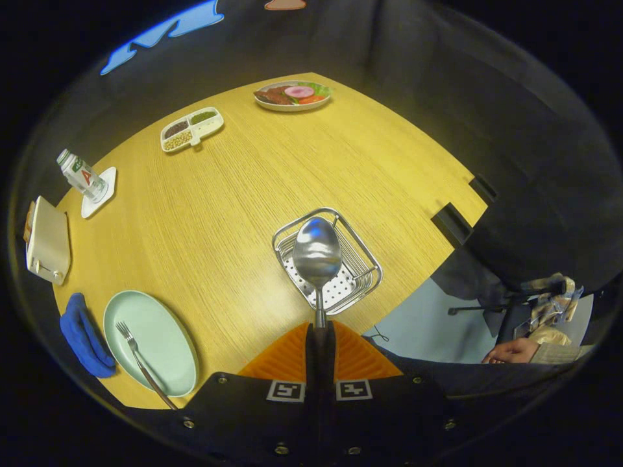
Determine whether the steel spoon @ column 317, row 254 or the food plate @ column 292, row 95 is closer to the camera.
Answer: The steel spoon.
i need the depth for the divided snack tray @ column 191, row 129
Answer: 0.386 m.
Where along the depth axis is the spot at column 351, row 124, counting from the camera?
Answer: 0.441 m.
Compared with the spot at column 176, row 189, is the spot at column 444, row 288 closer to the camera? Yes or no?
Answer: No.
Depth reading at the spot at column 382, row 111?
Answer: 0.495 m.
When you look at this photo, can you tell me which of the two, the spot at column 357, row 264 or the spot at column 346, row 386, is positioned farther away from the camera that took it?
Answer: The spot at column 357, row 264.
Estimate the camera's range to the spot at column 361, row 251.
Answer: 0.295 m.
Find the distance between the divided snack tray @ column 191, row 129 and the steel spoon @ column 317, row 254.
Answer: 0.490 m.
